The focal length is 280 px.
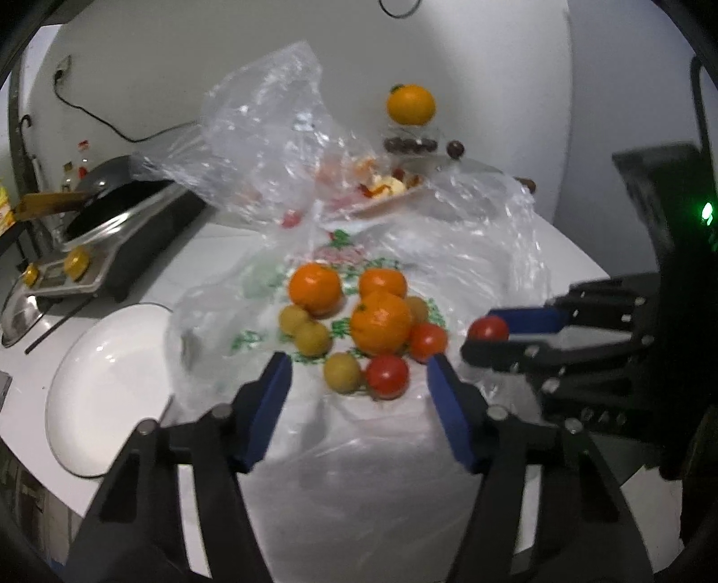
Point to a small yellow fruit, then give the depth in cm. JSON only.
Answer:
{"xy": [343, 372], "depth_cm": 16.6}

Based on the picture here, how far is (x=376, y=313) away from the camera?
0.180 metres

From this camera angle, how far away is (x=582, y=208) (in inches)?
17.21

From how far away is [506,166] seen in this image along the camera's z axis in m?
0.628

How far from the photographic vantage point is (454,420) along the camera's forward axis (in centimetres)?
8.3

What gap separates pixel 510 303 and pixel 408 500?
16.6 centimetres

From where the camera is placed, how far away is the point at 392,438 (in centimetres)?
14.5

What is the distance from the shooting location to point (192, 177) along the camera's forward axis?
35.4 cm

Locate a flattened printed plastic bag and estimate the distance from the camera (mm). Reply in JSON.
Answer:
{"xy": [341, 256], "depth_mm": 272}

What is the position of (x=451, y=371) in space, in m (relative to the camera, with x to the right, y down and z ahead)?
(0.036, 0.032, 0.100)

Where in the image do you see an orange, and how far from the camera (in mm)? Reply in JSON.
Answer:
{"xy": [411, 104], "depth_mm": 426}

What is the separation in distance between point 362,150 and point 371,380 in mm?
410

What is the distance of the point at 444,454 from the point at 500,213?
209 mm

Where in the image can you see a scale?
(54, 274)

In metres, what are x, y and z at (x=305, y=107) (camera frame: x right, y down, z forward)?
(-0.073, -0.255, 0.320)

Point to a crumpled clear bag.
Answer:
(269, 135)

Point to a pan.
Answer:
(117,202)

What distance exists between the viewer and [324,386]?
7.04 inches

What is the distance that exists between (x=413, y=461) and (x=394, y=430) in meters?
0.023

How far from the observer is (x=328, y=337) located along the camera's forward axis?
19.7 centimetres

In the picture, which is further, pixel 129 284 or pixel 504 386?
pixel 129 284

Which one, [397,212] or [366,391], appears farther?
[397,212]

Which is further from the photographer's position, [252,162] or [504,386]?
[252,162]
